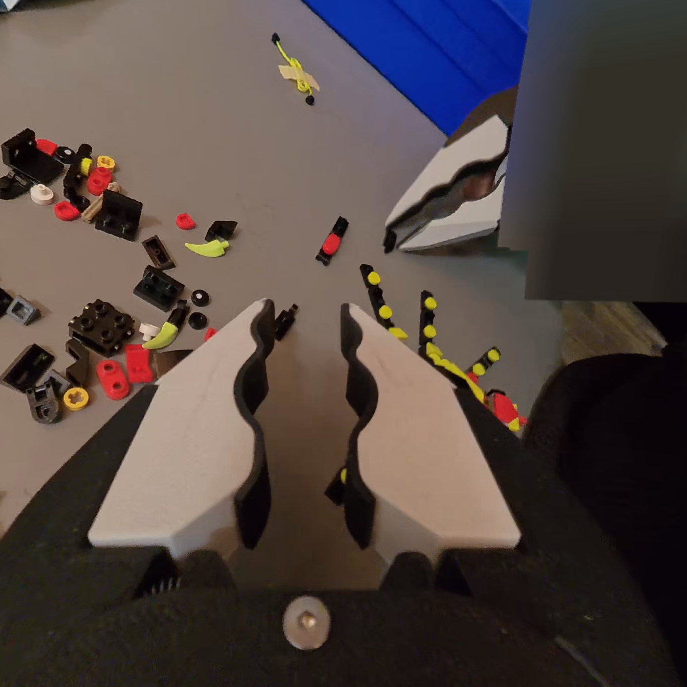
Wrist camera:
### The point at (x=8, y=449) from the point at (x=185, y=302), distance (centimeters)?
Close to 8.3 cm.

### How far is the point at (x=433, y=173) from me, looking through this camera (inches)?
Roughly 11.1 in.

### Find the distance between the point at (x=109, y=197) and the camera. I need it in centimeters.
Roughly 16.5 cm.

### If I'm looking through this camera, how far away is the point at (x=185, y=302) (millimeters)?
Roughly 173 mm from the viewpoint.

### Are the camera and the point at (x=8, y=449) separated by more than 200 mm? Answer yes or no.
no

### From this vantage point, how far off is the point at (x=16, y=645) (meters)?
I'd estimate 0.048 m.

